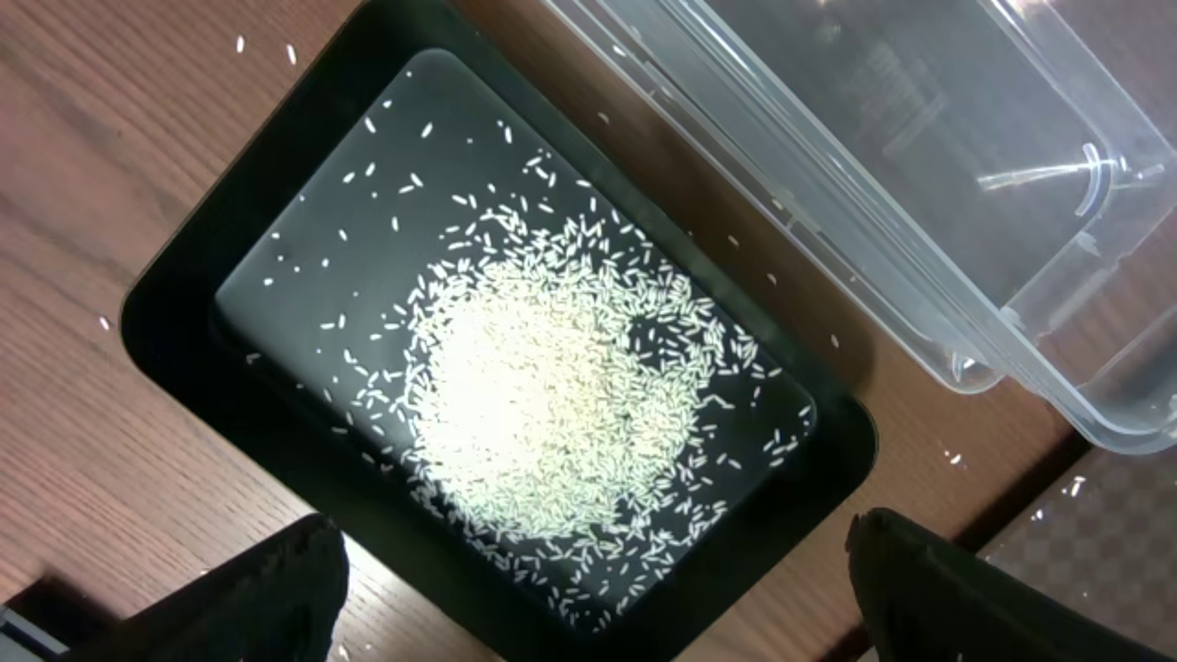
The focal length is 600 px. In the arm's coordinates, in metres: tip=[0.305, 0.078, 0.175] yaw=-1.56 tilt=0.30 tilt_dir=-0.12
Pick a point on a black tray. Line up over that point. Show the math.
Black tray: pixel (186, 352)
Spot straight below the gripper: (573, 344)
Offset right in the picture ≈ -0.169 m
Offset up in the picture ≈ -0.003 m
Picture right, in the arm's axes = (cos(yaw), sin(yaw)) = (cos(-1.56), sin(-1.56)) = (0.011, -1.000)
Picture up, in the arm's axes = (-sin(yaw), cos(yaw)) = (1.000, 0.011)
Move = offset right × picture right + offset up × picture up = -0.169 × (0.011, -1.000) + (-0.003) × (1.000, 0.011) = (-0.005, 0.169) m
Goal = tip + move = (0.305, 0.078) + (-0.005, 0.169) = (0.300, 0.247) m
Length of the move = √((-0.005)² + 0.169²) = 0.169 m
Lined up already (within 0.02 m)? 0.169 ≥ 0.02, so no
